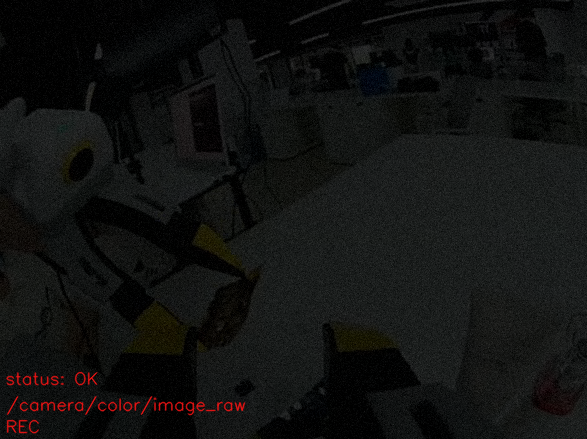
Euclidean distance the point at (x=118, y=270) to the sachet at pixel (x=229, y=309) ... 77 mm
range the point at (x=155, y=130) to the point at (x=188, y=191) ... 5007 mm
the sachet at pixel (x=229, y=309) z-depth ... 174 mm
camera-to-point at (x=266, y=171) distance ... 3621 mm
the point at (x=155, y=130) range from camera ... 4769 mm
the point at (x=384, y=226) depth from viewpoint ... 542 mm
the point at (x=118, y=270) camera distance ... 160 mm
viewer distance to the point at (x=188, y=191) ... 634 mm
